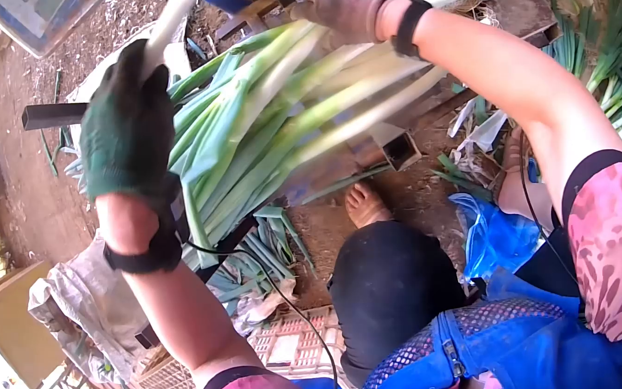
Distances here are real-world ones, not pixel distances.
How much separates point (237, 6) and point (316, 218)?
55.6 cm

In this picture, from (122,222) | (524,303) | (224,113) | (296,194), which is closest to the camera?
(122,222)

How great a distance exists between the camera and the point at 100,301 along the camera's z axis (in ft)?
2.090

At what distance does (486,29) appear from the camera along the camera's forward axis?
0.193m

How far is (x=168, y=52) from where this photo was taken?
625 millimetres

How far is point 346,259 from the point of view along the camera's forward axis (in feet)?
1.054

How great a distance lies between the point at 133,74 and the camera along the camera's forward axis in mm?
168

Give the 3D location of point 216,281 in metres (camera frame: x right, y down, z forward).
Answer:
(-0.320, 0.296, 0.896)

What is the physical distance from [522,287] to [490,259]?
50.8 centimetres

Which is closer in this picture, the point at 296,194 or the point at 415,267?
the point at 415,267

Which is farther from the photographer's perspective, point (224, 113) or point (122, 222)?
point (224, 113)

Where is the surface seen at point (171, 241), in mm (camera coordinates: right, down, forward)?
(-119, 41, 220)

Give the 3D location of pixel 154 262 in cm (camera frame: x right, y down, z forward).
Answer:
(-12.4, 5.5, 19.7)

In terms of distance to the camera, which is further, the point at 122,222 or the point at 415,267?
the point at 415,267

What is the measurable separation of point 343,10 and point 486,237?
0.693m

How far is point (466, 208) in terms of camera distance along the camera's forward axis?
68.2cm

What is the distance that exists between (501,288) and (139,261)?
0.384 m

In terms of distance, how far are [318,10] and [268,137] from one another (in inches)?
7.99

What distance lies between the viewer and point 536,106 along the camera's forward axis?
18.3cm

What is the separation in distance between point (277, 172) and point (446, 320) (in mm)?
337

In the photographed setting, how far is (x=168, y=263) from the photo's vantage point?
0.212 metres

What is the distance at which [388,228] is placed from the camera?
318 mm

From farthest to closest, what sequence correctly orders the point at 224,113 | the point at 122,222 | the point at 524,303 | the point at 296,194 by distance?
1. the point at 296,194
2. the point at 224,113
3. the point at 524,303
4. the point at 122,222
